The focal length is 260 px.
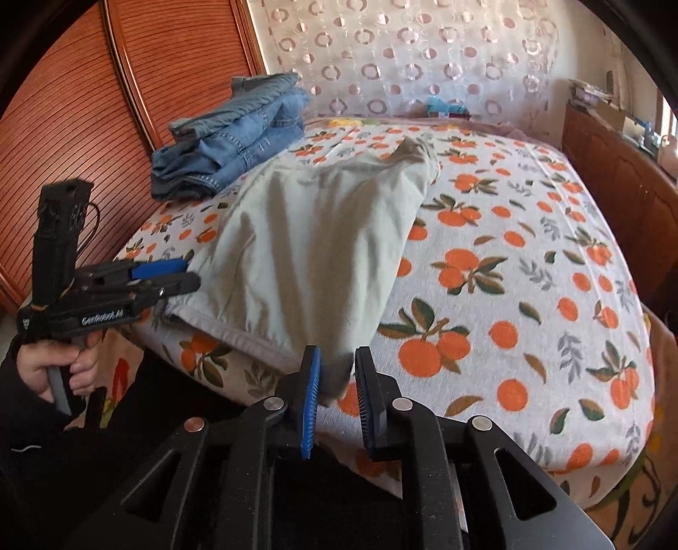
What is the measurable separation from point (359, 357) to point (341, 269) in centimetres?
7.8

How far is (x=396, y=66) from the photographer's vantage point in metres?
1.40

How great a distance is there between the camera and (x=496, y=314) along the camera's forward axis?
0.500ft

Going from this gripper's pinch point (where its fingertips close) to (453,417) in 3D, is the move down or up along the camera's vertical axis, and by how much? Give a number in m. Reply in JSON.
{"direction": "down", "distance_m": 0.034}

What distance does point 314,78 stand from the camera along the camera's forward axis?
64.58 inches

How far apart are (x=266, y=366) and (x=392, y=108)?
2172 millimetres

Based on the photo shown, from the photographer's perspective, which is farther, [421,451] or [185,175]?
[185,175]

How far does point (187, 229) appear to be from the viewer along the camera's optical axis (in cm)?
29.9

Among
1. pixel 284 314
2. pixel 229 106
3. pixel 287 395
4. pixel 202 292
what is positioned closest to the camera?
pixel 287 395

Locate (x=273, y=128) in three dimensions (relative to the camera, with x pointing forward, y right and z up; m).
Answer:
(0.389, -0.110, 0.277)

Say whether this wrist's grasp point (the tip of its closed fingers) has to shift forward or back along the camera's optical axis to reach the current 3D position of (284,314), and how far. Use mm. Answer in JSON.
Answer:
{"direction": "forward", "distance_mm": 44}

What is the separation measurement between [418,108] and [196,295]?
2.13 metres

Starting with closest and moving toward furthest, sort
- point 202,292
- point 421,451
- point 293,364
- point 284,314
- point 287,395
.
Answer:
1. point 421,451
2. point 287,395
3. point 293,364
4. point 284,314
5. point 202,292

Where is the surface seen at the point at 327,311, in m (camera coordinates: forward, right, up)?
(0.160, -0.005, -0.015)

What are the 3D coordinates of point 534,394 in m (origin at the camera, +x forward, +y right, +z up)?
(0.112, 0.117, -0.064)

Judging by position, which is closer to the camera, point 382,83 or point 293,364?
point 293,364

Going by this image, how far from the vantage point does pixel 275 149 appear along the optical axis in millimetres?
407

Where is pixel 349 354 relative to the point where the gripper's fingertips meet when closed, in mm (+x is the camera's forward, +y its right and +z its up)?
(7, 6, 1)

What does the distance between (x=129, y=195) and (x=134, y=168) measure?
9.8 cm

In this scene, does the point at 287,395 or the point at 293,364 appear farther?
the point at 293,364

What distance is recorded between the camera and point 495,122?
4.707 feet

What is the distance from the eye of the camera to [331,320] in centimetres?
15.4

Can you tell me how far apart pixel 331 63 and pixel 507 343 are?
2261 millimetres

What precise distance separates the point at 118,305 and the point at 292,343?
129 mm

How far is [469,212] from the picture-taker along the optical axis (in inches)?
8.80

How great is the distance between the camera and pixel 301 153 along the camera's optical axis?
1.260 feet

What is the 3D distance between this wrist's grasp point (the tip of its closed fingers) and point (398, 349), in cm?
4.2
